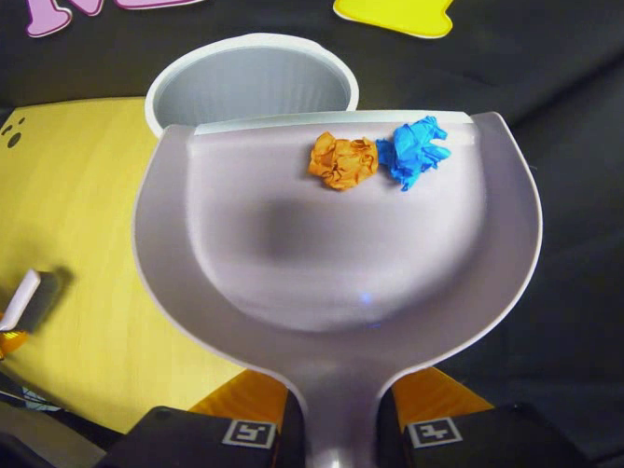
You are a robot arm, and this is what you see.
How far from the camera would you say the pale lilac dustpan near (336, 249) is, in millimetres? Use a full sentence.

The pale lilac dustpan near (336, 249) appears at a camera distance of 165 mm.

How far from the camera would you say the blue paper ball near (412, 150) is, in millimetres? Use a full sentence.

The blue paper ball near (412, 150) appears at a camera distance of 166 mm.

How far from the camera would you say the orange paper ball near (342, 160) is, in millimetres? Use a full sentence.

The orange paper ball near (342, 160) appears at a camera distance of 166 mm.

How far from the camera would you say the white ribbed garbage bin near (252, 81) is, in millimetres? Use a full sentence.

The white ribbed garbage bin near (252, 81) appears at a camera distance of 354 mm.

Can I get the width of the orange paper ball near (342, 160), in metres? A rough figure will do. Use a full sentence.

The orange paper ball near (342, 160) is approximately 0.04 m in width.

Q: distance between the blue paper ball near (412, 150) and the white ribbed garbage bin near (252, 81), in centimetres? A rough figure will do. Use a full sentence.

The blue paper ball near (412, 150) and the white ribbed garbage bin near (252, 81) are 30 cm apart.

